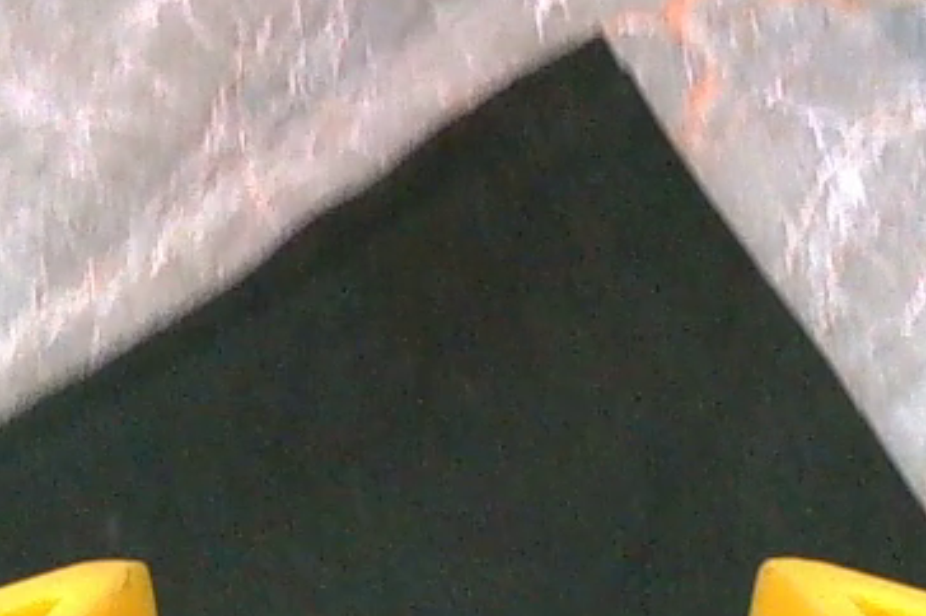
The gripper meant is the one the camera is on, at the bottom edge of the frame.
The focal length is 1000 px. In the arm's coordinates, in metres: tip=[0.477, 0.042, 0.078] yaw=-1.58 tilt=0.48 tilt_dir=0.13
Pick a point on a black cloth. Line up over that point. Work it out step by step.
Black cloth: pixel (456, 484)
Where the gripper would land: (478, 471)
Gap right in the image ≈ -0.003 m
Gap up in the image ≈ -0.002 m
Image right, in the arm's axes = (cos(yaw), sin(yaw)) = (cos(-1.58), sin(-1.58)) = (-0.009, -1.000)
Image up, in the arm's axes = (-sin(yaw), cos(yaw)) = (1.000, -0.009)
Move = gap right × image right + gap up × image up = -0.003 × (-0.009, -1.000) + (-0.002) × (1.000, -0.009) = (-0.002, 0.003) m
Goal = tip + move = (0.477, 0.042) + (-0.002, 0.003) = (0.475, 0.045) m
Length of the move = √((-0.002)² + 0.003²) = 0.004 m
Lined up before moving (within 0.02 m)? 0.004 < 0.02, so yes
